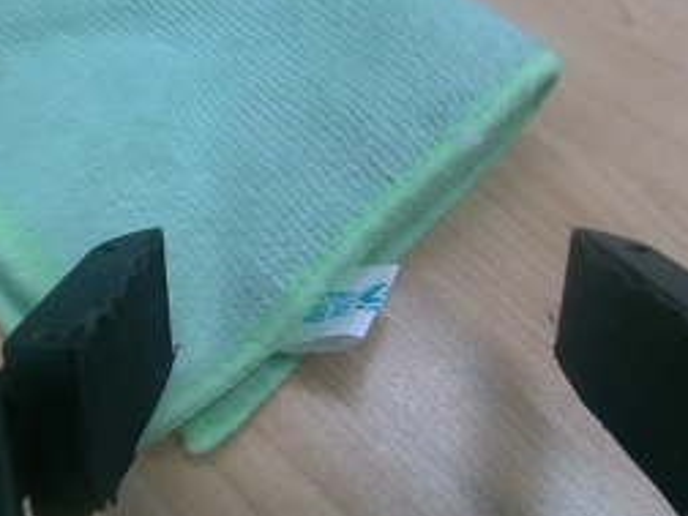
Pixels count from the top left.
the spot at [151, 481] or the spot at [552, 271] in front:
The spot at [151, 481]
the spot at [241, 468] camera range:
0.117 m
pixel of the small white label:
[342, 309]
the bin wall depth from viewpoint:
Not in this picture
